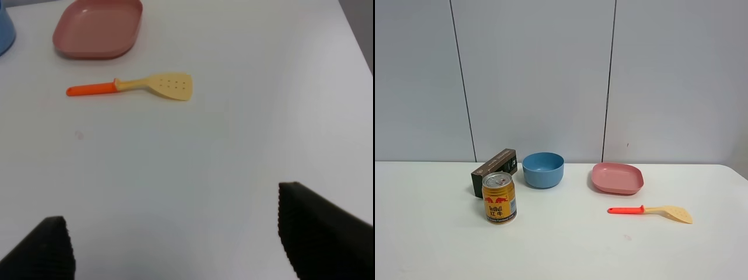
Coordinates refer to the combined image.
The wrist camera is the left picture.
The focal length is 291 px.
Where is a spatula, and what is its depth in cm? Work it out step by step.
Position in the image: (131, 86)
Endpoints: (72, 86), (192, 86)
Size in pixels = 192 − 72 = 120 px
True size ≈ 21.8 cm
Distance from the camera = focal length × true size ÷ size in pixels = 291 × 21.8 ÷ 120 = 52.9 cm
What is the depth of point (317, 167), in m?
0.405
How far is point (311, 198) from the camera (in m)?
0.100
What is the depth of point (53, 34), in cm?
62.9
